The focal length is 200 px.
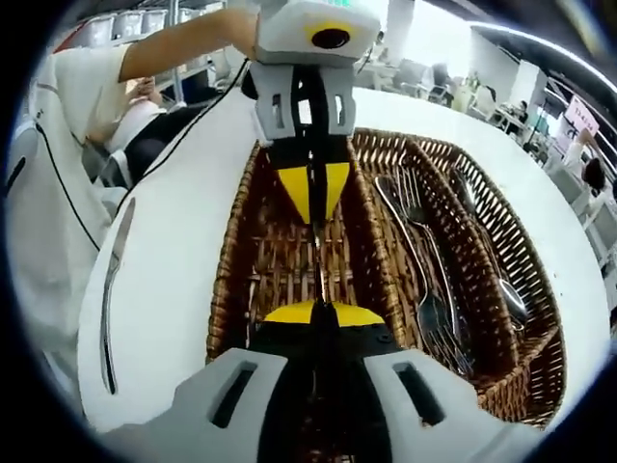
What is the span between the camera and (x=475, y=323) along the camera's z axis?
101 mm

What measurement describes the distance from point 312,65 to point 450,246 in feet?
0.601

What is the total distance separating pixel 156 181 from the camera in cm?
20.5

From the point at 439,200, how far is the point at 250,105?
409 mm

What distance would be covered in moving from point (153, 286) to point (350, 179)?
0.192 metres

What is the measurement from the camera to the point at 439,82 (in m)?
2.545

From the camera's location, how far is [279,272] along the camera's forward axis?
14.0 centimetres

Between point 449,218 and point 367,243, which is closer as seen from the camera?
point 367,243

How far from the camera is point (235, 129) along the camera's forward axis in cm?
30.1

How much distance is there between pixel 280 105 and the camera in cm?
12.9

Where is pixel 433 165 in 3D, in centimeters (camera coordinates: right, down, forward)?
(11.2, -4.9, 17.5)

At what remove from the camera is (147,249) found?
142 millimetres

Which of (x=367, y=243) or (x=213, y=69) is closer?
(x=367, y=243)

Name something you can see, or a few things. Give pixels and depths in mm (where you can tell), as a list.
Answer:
- spoon (513, 301)
- basket (227, 289): 86 mm

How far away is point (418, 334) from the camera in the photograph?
0.360 feet

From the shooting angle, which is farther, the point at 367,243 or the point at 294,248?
the point at 294,248

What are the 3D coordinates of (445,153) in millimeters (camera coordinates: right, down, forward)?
(165, -80, 222)

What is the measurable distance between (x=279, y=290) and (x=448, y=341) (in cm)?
12.7
